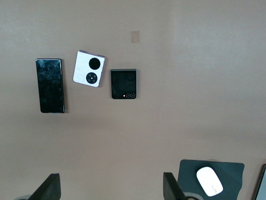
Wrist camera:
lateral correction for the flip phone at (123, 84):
Right
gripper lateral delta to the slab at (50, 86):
0.201 meters left
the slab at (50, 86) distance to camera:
0.500 meters
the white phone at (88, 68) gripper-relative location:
0.086 meters left, 0.147 meters up, 0.328 meters forward
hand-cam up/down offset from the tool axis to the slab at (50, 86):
0.101 meters up
